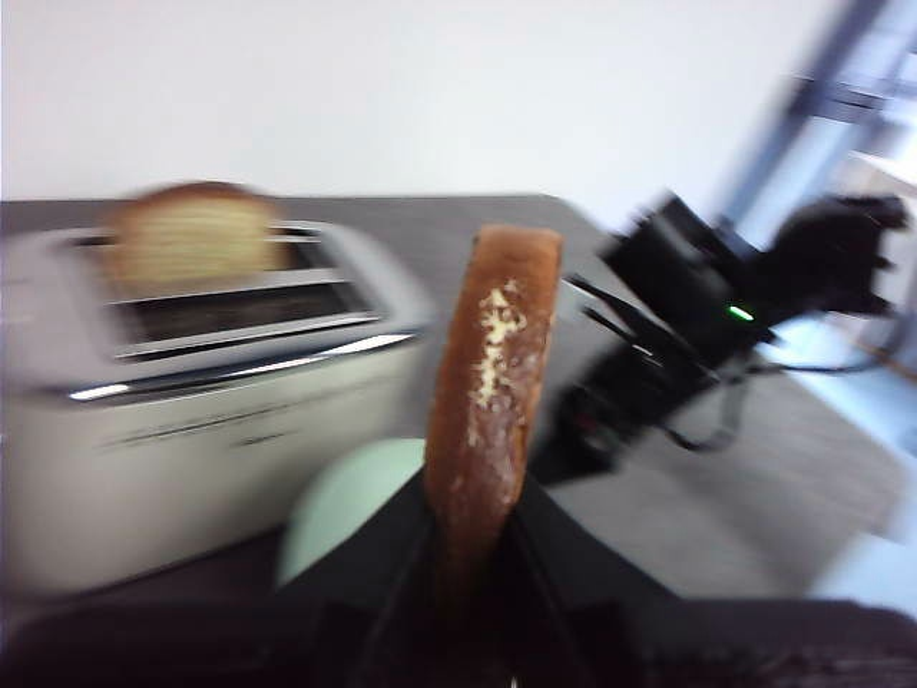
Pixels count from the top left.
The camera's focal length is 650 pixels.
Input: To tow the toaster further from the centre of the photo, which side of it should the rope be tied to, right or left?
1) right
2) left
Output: 2
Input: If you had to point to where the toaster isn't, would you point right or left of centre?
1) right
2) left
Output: 1
